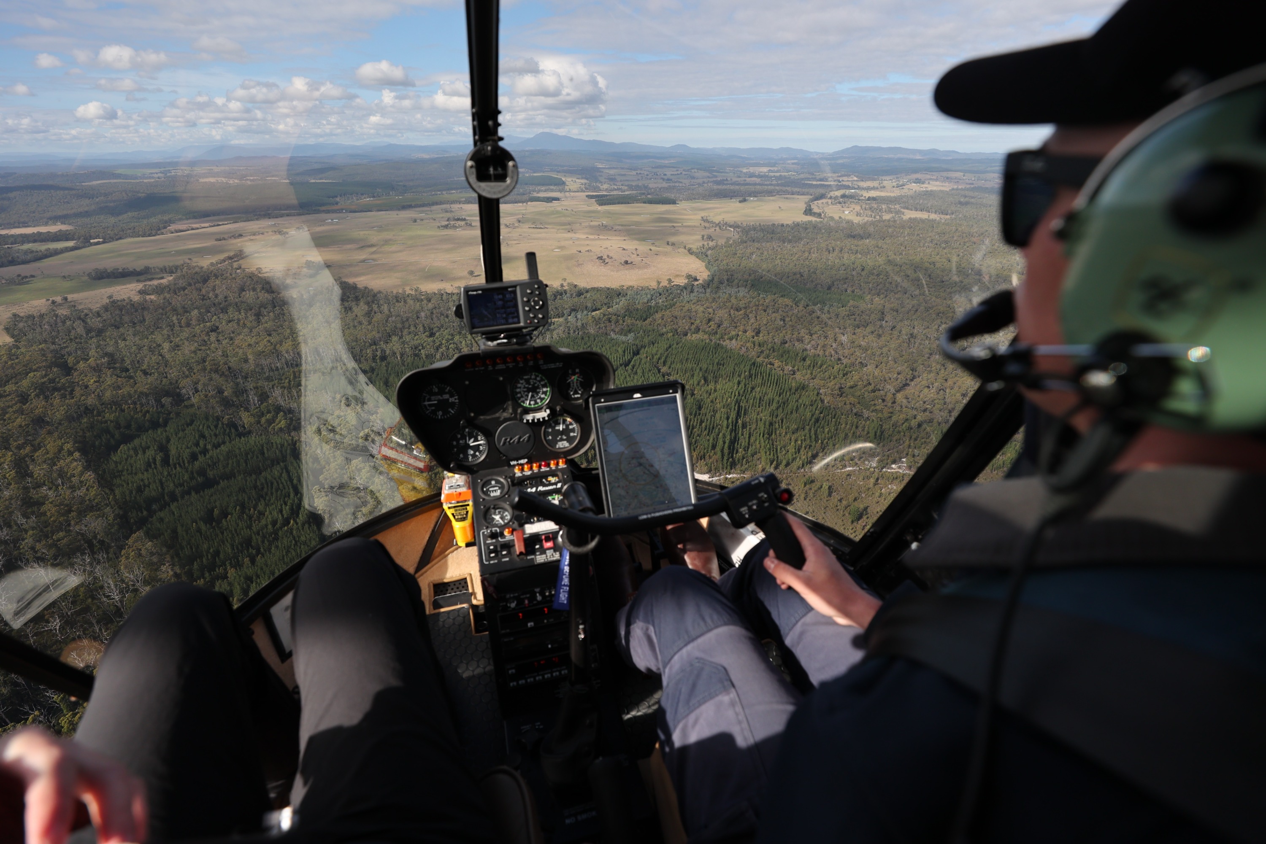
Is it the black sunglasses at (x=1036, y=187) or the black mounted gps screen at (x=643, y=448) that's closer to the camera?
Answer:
The black sunglasses is the nearer one.
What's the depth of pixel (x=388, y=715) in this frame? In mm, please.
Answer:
Pixel (x=388, y=715) sits about 590 mm away.
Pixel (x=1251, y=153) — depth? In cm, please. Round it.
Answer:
It's roughly 28 cm from the lens.
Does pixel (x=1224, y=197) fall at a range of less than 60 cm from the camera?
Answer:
yes
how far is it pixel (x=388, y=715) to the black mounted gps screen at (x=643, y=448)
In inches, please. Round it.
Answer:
That's roughly 19 in.
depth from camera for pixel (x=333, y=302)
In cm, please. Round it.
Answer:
It's roughly 107 cm from the lens.
